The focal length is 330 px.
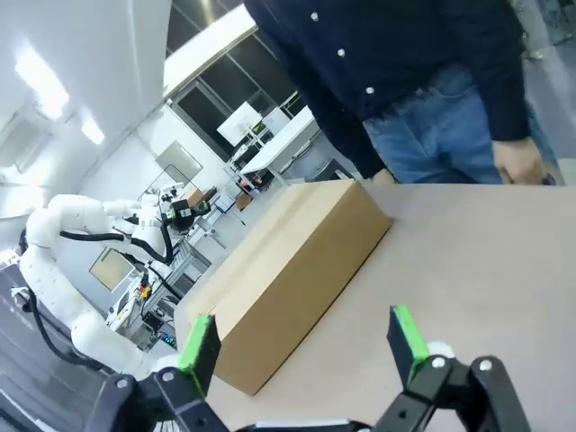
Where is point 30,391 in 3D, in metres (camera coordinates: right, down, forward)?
(-2.869, 1.867, 2.418)

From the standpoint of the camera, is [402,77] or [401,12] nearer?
[401,12]

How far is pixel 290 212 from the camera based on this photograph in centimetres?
59.9

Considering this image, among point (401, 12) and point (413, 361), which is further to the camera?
point (401, 12)

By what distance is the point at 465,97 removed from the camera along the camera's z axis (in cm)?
46.8

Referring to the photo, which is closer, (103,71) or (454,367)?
(454,367)

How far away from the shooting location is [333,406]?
1.095ft

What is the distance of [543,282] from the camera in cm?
24.6

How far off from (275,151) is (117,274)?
6.929 feet

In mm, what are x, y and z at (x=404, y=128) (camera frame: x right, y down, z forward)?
(227, -187, 591)

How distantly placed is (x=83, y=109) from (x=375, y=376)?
3389mm

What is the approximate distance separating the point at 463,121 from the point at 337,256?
1.080 ft

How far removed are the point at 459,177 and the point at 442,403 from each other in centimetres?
63.1

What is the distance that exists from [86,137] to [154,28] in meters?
1.57

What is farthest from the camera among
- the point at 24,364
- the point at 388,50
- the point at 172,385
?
the point at 24,364

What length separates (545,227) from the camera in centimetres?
28.1

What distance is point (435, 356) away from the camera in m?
0.10

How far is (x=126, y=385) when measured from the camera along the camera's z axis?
3.49 inches

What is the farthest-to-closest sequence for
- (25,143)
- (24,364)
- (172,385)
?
1. (24,364)
2. (25,143)
3. (172,385)

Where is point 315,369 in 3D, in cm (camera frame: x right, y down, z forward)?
(3.6, 19.3, 40.2)

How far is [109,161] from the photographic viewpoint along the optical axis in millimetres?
4665

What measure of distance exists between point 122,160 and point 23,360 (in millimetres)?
3391

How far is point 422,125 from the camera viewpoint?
56.1cm
